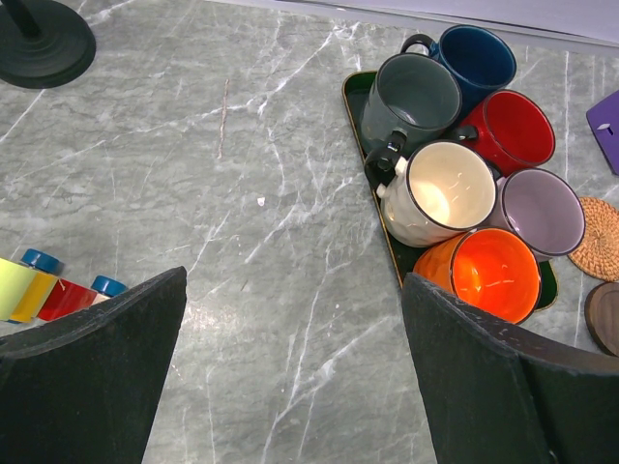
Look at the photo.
What's farther from the viewpoint: pixel (x=24, y=117) or pixel (x=162, y=38)?
(a) pixel (x=162, y=38)
(b) pixel (x=24, y=117)
Answer:
a
Give me the direct distance from pixel (x=500, y=180) to pixel (x=24, y=117).
(a) 9 inches
(b) 19 inches
(c) 4 inches
(d) 40 inches
Answer:
b
how far away is pixel (x=149, y=155) from the camera in this shot
(a) 8 inches
(b) 30 inches
(c) 16 inches
Answer:
c
How far is pixel (x=303, y=217) from pixel (x=68, y=204)?
(a) 19 inches
(b) 40 inches
(c) 4 inches
(d) 9 inches
Answer:
d
Please tell me the depth of pixel (x=372, y=252) as seen from the camera.
(a) 50 inches
(b) 89 inches
(c) 28 inches
(d) 16 inches
Answer:
d
From this vantage point, how far off is pixel (x=68, y=204)?
(a) 14 inches
(b) 6 inches
(c) 23 inches
(d) 9 inches
Answer:
a
Report the depth value at pixel (x=303, y=217).
(a) 16 inches
(b) 8 inches
Answer:
a
